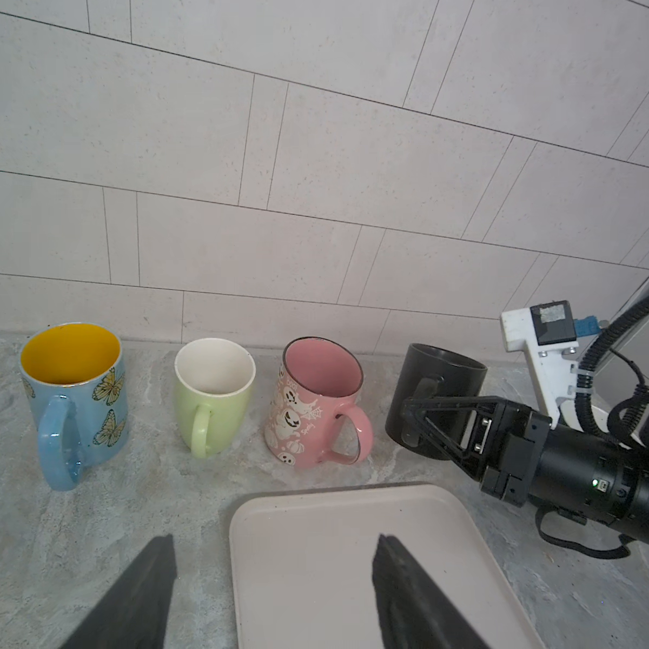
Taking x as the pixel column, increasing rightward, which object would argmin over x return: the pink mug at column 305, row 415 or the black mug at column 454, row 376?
The pink mug.

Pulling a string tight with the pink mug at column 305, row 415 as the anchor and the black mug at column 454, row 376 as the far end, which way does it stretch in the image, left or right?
Right.

